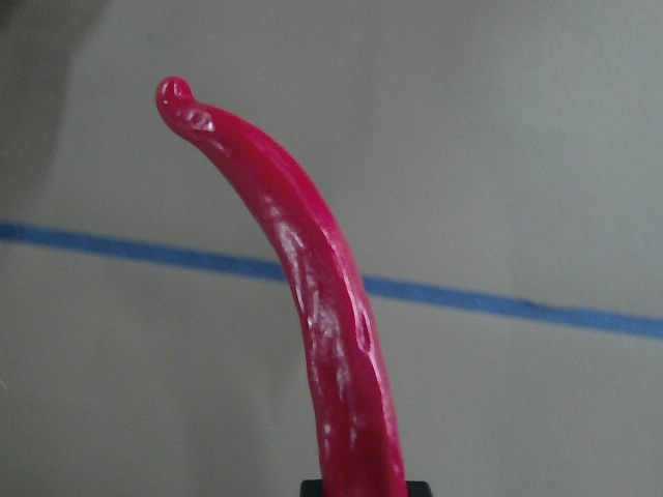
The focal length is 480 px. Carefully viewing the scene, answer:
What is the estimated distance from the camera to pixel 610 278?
24.9 cm

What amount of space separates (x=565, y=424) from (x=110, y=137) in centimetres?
27.8

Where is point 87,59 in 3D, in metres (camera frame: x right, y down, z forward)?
(-0.131, -0.103, 0.258)

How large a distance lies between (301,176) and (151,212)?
0.118m

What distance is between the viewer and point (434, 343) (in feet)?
0.812

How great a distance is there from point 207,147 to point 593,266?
0.201 meters

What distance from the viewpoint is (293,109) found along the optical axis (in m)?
0.257

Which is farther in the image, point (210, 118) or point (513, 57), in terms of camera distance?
point (513, 57)

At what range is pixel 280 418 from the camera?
0.245 meters

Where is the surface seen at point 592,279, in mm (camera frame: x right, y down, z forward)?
(134, 14, 249)

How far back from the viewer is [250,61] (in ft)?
0.849

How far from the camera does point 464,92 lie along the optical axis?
0.256m

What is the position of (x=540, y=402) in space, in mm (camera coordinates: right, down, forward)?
(106, 77, 245)

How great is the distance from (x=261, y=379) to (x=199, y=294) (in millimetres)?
54

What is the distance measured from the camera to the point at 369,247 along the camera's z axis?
251 mm

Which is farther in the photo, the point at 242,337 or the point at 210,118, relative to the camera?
the point at 242,337

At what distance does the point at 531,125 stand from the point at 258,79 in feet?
0.484

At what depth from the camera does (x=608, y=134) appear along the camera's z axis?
0.254 m

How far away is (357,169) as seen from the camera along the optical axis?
0.834ft

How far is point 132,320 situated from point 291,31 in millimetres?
175
